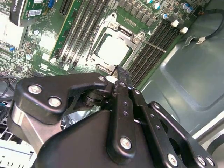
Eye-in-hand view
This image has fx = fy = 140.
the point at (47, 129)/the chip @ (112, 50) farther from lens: chip @ (112, 50)
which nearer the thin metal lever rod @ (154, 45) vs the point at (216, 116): point at (216, 116)
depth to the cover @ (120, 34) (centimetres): 22
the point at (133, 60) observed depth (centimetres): 25
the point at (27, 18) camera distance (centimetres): 16
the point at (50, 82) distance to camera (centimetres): 8
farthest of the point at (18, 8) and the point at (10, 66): point at (10, 66)
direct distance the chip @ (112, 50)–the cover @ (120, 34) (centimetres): 3
